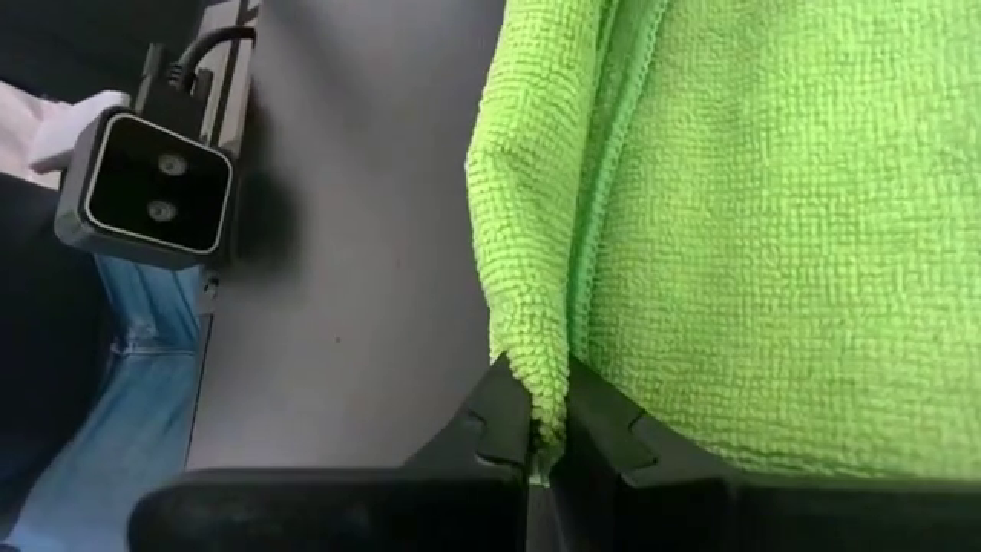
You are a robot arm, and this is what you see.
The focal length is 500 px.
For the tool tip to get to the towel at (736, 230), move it 3.9 cm to the right, 2.9 cm up and 0.1 cm forward.
